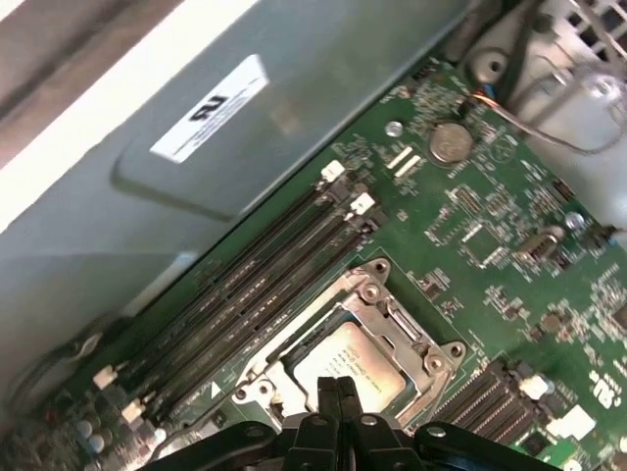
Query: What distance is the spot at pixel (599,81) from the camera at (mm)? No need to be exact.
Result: 203 mm
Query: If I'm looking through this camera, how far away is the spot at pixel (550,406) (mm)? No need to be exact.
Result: 172 mm
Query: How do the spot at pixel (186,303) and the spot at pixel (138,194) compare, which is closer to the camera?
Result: the spot at pixel (138,194)
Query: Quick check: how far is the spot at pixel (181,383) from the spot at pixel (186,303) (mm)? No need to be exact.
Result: 40 mm
